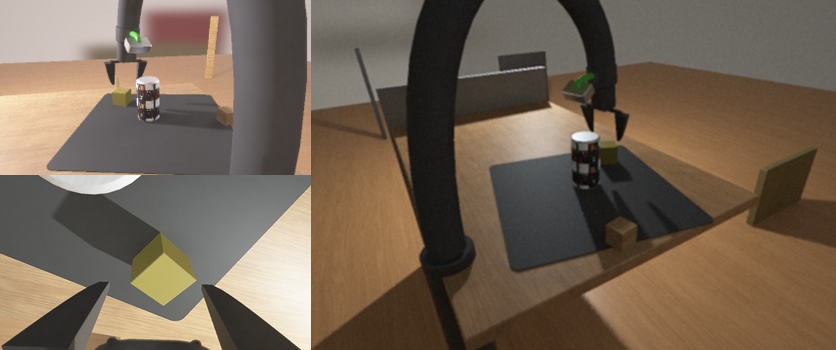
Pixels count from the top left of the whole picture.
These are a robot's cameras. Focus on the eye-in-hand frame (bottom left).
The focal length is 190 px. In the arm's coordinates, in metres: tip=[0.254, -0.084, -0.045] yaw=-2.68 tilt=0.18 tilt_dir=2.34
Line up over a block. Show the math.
Block: pixel (161, 270)
Spot straight below the gripper: (154, 265)
Error right in the picture ≈ 0.007 m
Error up in the picture ≈ -0.006 m
Picture right, in the arm's axes = (cos(yaw), sin(yaw)) = (cos(-2.68), sin(-2.68)) = (-0.895, -0.445)
Picture up, in the arm's axes = (-sin(yaw), cos(yaw)) = (0.445, -0.895)
Move = error right × picture right + error up × picture up = 0.007 × (-0.895, -0.445) + (-0.006) × (0.445, -0.895) = (-0.009, 0.002) m
Target = tip + move = (0.254, -0.084) + (-0.009, 0.002) = (0.245, -0.082) m
Length of the move = √((-0.009)² + 0.002²) = 0.009 m
Lined up before the move (within 0.02 m)? 0.009 < 0.02, so yes
